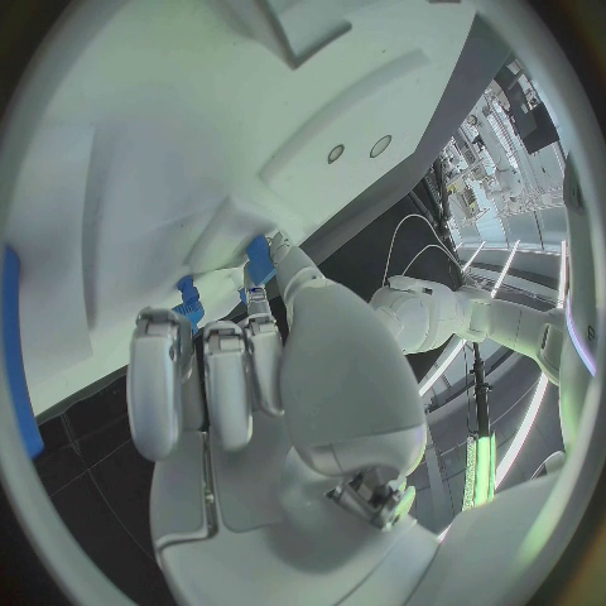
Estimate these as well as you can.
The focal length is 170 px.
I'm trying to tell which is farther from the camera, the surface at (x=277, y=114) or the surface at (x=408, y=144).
Of the surface at (x=277, y=114) and the surface at (x=408, y=144), the more remote from the camera is the surface at (x=408, y=144).
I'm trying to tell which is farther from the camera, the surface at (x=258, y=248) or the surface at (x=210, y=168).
Of the surface at (x=258, y=248) and the surface at (x=210, y=168), the more remote from the camera is the surface at (x=258, y=248).
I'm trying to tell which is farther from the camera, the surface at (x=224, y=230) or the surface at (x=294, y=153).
Of the surface at (x=224, y=230) and the surface at (x=294, y=153), the more remote from the camera is the surface at (x=224, y=230).
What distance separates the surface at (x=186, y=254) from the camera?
The surface at (x=186, y=254) has a depth from the camera of 0.090 metres.
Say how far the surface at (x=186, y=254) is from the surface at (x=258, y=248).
From the surface at (x=186, y=254) to the surface at (x=258, y=248) it is 0.050 metres.
